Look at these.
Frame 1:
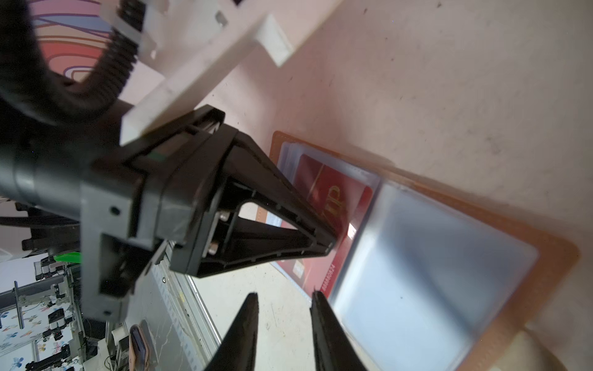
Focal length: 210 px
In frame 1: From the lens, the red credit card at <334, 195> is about 139 millimeters away.
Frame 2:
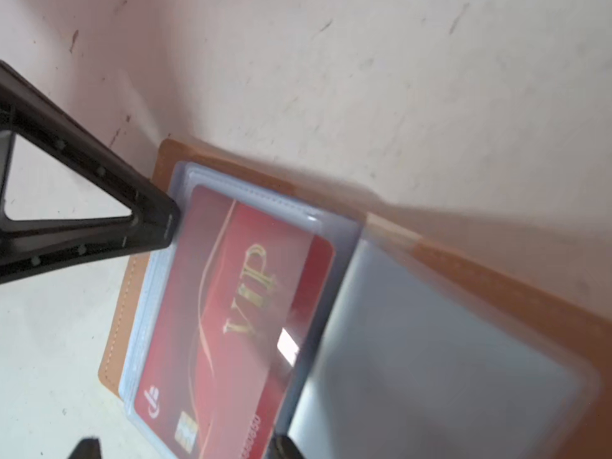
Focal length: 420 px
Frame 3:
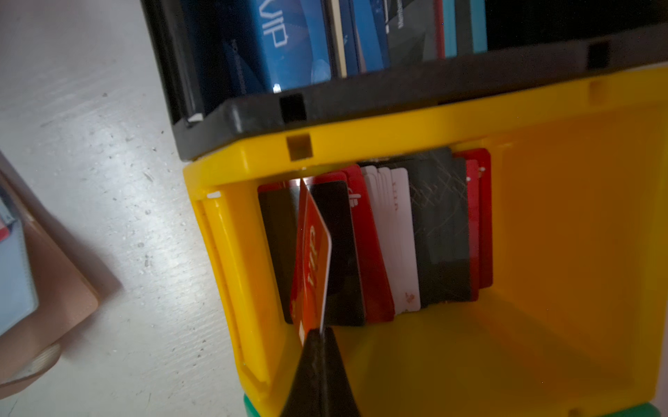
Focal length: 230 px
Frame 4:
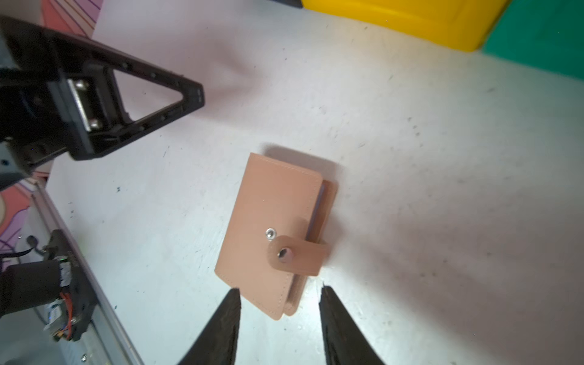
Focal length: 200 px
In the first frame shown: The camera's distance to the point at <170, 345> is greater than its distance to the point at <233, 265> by 271 millimeters.
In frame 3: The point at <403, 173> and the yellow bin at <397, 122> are 69 millimeters apart.
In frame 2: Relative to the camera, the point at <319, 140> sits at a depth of 130 millimeters.
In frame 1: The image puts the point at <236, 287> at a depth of 233 millimeters.
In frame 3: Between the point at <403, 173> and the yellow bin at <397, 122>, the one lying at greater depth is the point at <403, 173>.
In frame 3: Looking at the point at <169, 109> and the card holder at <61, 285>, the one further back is the card holder at <61, 285>.
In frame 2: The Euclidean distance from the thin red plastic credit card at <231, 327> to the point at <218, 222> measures 34 millimeters.
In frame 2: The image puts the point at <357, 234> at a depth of 126 millimeters.
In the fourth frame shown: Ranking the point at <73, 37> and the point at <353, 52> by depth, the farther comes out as the point at <353, 52>.
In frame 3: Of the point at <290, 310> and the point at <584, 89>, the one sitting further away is the point at <290, 310>.
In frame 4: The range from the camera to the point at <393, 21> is 121 millimeters.
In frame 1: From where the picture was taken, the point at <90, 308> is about 73 millimeters away.
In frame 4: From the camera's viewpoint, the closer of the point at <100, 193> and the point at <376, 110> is the point at <376, 110>.
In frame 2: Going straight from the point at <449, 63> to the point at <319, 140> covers 36 millimeters.
